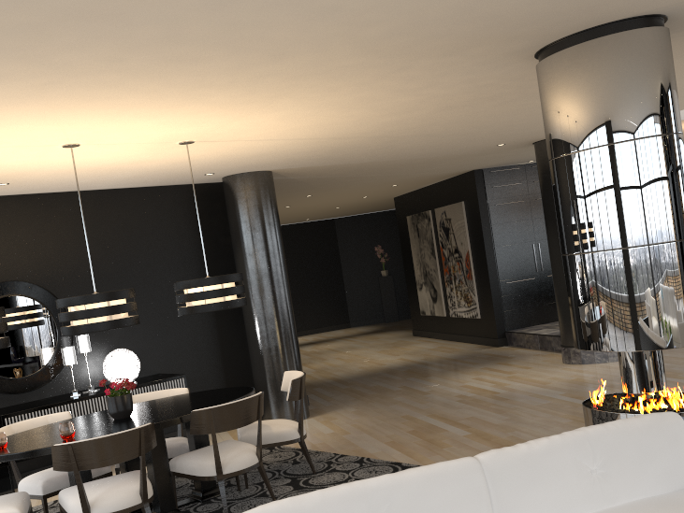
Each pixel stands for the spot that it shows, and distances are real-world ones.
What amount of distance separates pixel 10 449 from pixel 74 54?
2.77 m

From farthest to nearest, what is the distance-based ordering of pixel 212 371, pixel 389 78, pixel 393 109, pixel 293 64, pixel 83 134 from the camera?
1. pixel 212 371
2. pixel 393 109
3. pixel 83 134
4. pixel 389 78
5. pixel 293 64

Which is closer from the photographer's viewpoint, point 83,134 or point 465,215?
point 83,134

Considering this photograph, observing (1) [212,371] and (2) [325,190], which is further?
(2) [325,190]

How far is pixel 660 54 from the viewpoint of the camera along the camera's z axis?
14.8 ft

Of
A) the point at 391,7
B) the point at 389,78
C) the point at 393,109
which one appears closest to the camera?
the point at 391,7

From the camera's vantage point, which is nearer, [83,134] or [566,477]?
[566,477]

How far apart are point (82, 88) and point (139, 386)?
419 centimetres

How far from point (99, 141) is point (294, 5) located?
2878 millimetres

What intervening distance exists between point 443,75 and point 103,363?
4.53m

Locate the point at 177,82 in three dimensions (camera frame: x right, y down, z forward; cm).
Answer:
(-89, -94, 457)

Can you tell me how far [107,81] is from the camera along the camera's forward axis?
4351mm

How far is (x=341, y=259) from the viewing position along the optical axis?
20.4 m

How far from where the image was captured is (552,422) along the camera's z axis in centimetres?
701

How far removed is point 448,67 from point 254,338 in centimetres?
460

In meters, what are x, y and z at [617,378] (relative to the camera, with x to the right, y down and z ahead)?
(2.90, 1.29, 8.52)

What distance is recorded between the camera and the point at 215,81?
15.3 ft

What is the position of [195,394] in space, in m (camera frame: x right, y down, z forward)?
(-1.17, 1.10, 6.59)

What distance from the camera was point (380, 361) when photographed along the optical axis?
1301 centimetres

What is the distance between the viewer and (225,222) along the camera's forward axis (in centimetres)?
941

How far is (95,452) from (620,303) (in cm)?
326

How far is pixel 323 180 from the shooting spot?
10952 mm

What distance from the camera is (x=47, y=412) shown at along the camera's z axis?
7428mm
